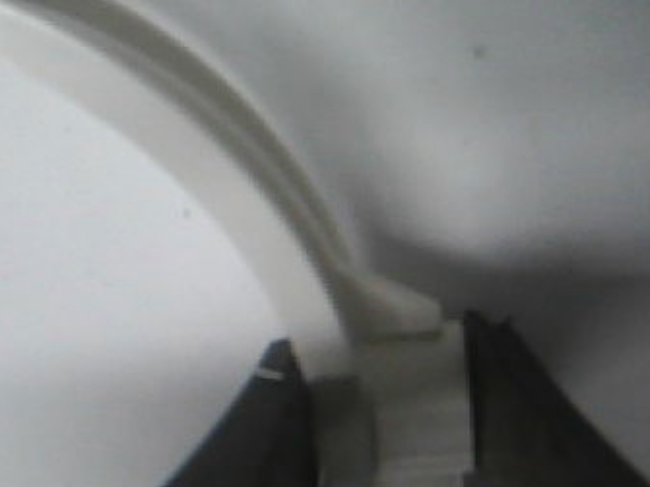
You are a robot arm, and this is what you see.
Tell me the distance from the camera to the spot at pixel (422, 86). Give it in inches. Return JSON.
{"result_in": 4.8}
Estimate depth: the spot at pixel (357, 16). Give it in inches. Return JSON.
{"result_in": 4.8}
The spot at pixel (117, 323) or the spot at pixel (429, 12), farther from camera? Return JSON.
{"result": "spot at pixel (117, 323)"}
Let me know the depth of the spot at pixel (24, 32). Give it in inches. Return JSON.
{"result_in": 4.2}
